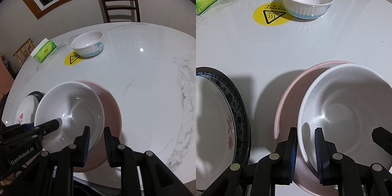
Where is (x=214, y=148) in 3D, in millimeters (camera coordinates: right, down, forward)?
(-127, 78, 165)

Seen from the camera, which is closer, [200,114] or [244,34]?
[200,114]

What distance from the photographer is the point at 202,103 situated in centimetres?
18.0

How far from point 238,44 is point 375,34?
1.120 ft

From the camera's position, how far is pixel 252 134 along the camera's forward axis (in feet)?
0.604

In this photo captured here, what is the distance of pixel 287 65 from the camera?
8.64 inches

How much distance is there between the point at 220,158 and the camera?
0.161 meters

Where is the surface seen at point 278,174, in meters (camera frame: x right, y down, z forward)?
(-0.010, 0.046, 0.069)

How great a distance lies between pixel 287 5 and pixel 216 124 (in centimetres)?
24.8

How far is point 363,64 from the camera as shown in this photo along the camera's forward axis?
0.236 m

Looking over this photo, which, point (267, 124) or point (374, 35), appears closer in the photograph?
point (267, 124)

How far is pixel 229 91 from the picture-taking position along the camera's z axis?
172 mm

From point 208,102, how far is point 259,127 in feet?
0.318

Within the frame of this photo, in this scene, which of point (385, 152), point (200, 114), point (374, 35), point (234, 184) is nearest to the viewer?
point (234, 184)

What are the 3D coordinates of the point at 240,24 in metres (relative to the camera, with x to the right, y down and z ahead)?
(-0.123, -0.163, 0.240)

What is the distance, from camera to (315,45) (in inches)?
9.30

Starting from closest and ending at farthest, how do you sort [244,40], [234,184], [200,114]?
1. [234,184]
2. [200,114]
3. [244,40]

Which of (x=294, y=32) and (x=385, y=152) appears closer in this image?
(x=385, y=152)

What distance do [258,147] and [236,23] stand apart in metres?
0.259

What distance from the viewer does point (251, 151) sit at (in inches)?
6.97

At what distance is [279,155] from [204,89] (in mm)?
168

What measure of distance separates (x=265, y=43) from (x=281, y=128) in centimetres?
17.6

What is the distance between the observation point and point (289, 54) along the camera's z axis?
22.6 centimetres
